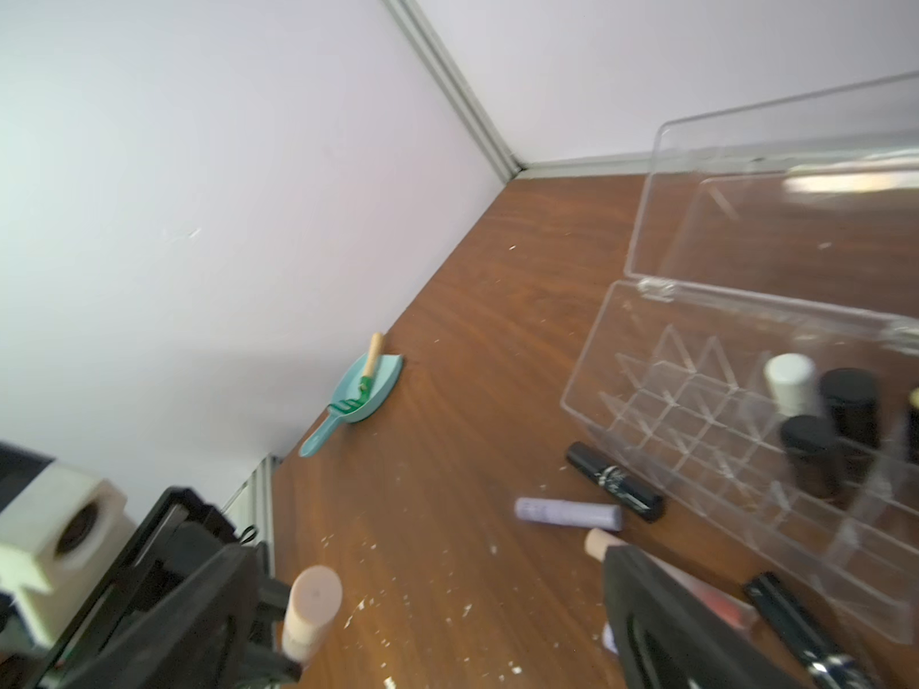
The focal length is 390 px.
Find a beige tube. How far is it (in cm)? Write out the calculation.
Location: (315, 589)
Edge pixels: (288, 604), (331, 623)
Size in pixels = sqrt((331 - 288)^2 + (623 - 604)^2) = 47 px
True size: about 1.7 cm
Depth = focal length * true size / size in pixels = 390 * 1.7 / 47 = 14.1 cm
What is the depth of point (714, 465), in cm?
27.0
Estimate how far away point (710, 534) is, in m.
0.25
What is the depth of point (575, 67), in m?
0.47
